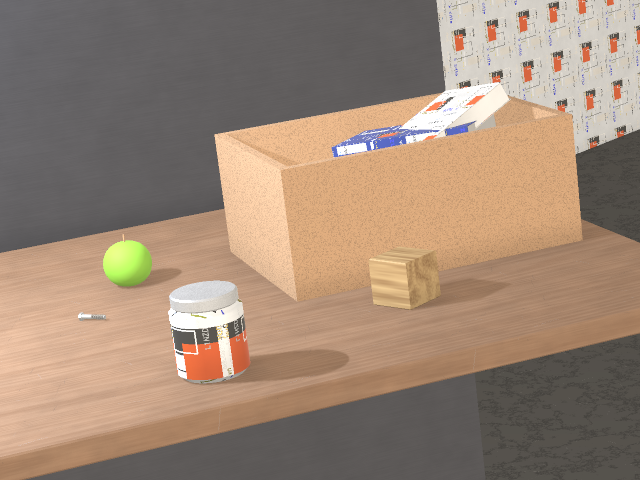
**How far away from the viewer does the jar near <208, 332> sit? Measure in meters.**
1.87 m

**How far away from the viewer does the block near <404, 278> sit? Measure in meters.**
2.06 m

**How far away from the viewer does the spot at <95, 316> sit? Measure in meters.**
2.18 m

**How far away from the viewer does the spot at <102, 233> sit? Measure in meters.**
2.63 m

